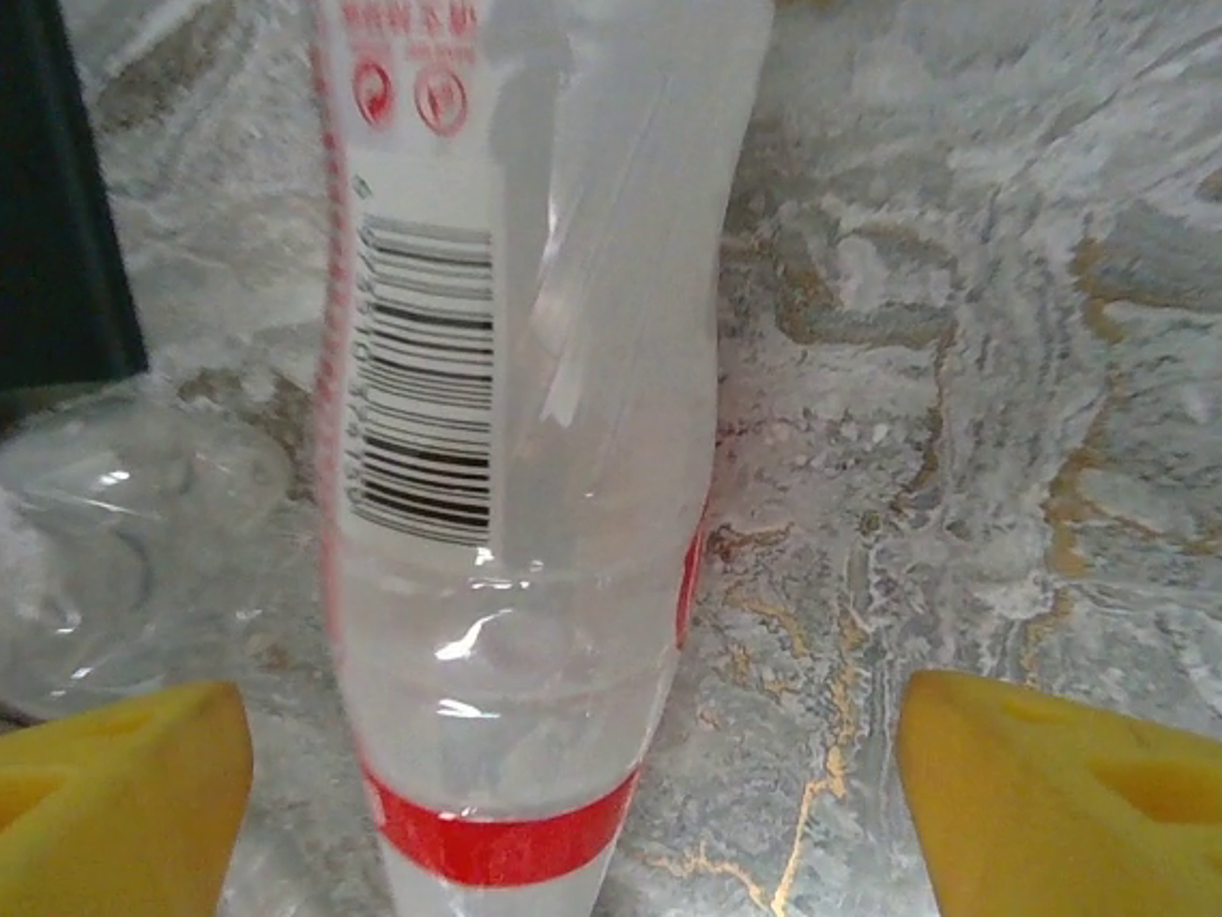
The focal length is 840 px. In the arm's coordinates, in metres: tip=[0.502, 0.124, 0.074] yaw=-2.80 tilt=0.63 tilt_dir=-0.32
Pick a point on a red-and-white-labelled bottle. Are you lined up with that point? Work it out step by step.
Red-and-white-labelled bottle: pixel (520, 424)
Where the gripper would land if lowered vertically: (628, 676)
Error right in the image ≈ -0.005 m
Error up in the image ≈ 0.033 m
Image right, in the arm's axes = (cos(yaw), sin(yaw)) = (cos(-2.80), sin(-2.80)) = (-0.942, -0.335)
Image up, in the arm's axes = (-sin(yaw), cos(yaw)) = (0.335, -0.942)
Move = error right × image right + error up × image up = -0.005 × (-0.942, -0.335) + 0.033 × (0.335, -0.942) = (0.016, -0.029) m
Goal = tip + move = (0.502, 0.124) + (0.016, -0.029) = (0.518, 0.095) m
Length of the move = √(0.016² + (-0.029)²) = 0.033 m
Lined up (within 0.02 m)? 0.033 ≥ 0.02, so no
